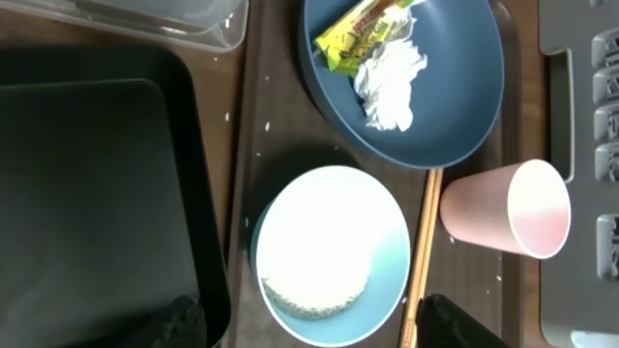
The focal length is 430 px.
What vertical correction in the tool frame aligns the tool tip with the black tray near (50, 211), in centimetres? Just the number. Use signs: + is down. 6.3
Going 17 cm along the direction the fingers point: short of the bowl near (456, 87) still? yes
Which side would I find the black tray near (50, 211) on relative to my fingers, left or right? left
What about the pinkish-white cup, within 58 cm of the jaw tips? yes
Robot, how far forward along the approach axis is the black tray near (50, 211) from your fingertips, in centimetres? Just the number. 14.4
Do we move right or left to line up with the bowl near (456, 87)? right
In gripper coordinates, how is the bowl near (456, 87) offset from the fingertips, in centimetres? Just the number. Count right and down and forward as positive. [13.8, 3.4, 31.5]
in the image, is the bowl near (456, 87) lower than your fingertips no
